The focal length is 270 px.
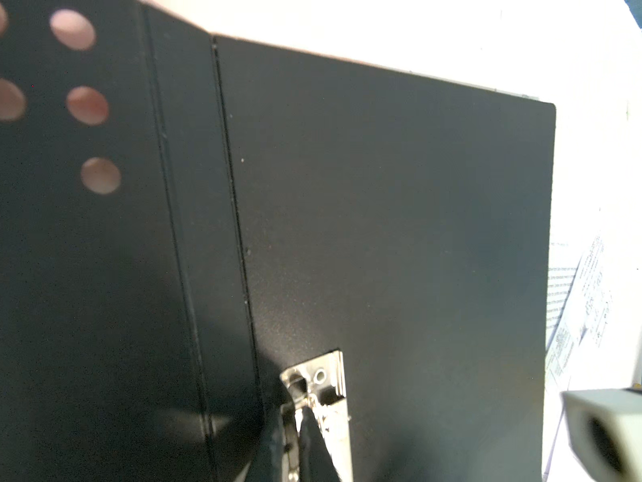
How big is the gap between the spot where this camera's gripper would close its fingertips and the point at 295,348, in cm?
2.2

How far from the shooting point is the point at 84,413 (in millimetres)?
61

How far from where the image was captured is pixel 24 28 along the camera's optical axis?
0.056m

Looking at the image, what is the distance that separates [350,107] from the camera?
0.377 feet

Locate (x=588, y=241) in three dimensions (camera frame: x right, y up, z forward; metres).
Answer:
(0.251, -0.002, 0.291)

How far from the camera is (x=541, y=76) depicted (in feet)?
0.712

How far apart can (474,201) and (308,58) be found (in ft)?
0.379

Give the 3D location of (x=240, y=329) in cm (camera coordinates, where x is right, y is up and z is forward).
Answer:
(-2.7, -2.8, 8.5)

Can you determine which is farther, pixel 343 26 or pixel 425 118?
pixel 425 118

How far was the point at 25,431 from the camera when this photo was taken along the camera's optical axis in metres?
0.054

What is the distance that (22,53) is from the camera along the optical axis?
55 millimetres

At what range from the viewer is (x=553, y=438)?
0.260 meters

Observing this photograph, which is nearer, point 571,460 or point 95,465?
point 95,465

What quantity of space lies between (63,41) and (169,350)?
3.03 inches

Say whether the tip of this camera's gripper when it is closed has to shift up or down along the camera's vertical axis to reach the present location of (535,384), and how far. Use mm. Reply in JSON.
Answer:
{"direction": "down", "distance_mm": 47}

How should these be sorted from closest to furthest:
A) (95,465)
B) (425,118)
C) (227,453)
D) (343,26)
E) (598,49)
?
(95,465) < (227,453) < (343,26) < (425,118) < (598,49)

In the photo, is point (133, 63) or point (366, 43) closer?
point (133, 63)

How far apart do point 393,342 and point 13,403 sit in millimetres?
132

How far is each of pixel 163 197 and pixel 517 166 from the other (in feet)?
0.665

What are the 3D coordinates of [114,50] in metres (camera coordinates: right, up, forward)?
(-0.053, 0.045, 0.066)

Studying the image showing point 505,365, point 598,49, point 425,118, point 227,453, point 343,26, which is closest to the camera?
point 227,453

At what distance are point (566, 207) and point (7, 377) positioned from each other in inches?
13.64

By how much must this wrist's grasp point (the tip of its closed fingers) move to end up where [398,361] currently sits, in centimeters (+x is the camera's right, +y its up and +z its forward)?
(4.9, 0.3, 4.3)

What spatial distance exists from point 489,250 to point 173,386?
0.179 metres

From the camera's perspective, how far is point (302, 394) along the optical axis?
98 mm

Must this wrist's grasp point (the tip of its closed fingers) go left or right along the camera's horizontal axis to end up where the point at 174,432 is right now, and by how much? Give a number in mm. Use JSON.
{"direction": "left", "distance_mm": 32}

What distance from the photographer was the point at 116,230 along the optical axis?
65 millimetres
